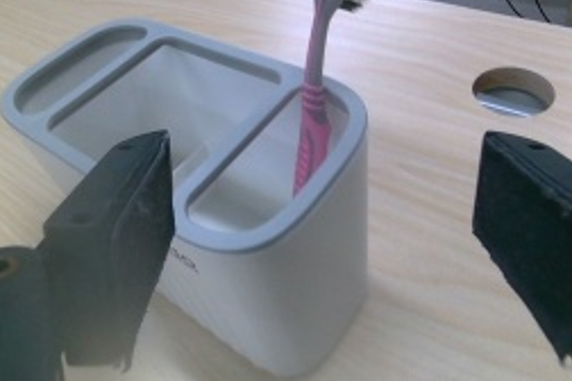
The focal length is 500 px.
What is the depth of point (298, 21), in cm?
42.3
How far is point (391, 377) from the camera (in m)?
0.212
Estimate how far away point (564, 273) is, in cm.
7.4
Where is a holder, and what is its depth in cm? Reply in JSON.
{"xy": [255, 255], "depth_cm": 13.6}
